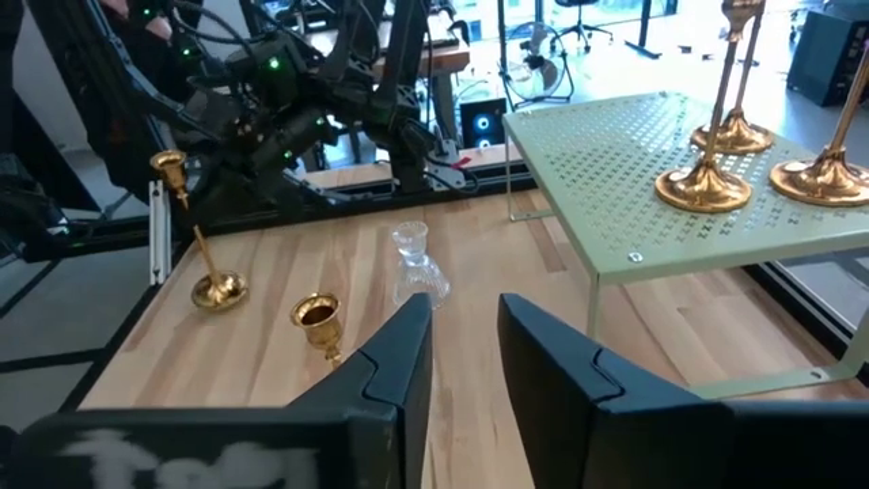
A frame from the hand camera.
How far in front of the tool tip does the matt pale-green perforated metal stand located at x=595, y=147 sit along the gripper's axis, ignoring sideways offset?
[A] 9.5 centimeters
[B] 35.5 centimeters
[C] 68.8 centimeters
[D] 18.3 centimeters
[B]
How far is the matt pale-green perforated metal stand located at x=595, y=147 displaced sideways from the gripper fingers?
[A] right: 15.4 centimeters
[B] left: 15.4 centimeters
[A]
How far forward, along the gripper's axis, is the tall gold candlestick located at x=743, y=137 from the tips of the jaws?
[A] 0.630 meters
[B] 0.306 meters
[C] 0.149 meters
[B]
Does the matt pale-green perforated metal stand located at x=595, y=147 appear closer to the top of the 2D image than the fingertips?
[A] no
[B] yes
[B]
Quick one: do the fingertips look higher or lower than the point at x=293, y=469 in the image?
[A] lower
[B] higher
[B]
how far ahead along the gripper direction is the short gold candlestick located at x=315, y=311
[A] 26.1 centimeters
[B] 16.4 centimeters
[B]
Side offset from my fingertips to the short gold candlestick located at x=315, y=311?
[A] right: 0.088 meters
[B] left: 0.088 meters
[B]
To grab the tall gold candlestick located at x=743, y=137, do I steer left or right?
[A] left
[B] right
[B]
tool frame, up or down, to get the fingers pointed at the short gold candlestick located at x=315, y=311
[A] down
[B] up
[A]
